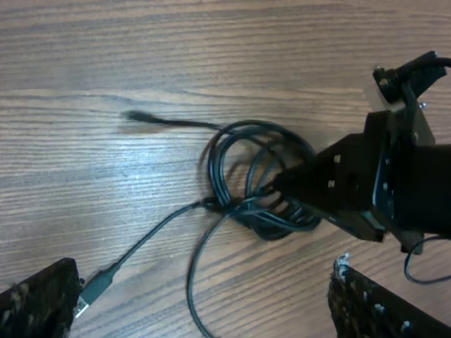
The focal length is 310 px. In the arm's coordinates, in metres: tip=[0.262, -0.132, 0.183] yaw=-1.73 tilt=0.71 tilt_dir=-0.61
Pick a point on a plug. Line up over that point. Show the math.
Plug: pixel (95, 287)
Going straight down, the gripper lands at: (130, 241)
Gap right in the image ≈ -0.027 m
Gap up in the image ≈ -0.038 m
Image right, in the arm's axes = (cos(yaw), sin(yaw)) = (cos(-1.73), sin(-1.73)) = (-0.159, -0.987)
Image up, in the arm's axes = (-sin(yaw), cos(yaw)) = (0.987, -0.159)
Move = gap right × image right + gap up × image up = -0.027 × (-0.159, -0.987) + (-0.038) × (0.987, -0.159) = (-0.033, 0.033) m
Target = tip + move = (0.262, -0.132) + (-0.033, 0.033) = (0.229, -0.099) m
Length of the move = √((-0.033)² + 0.033²) = 0.047 m
Lined up before moving (within 0.02 m)? 0.047 ≥ 0.02, so no
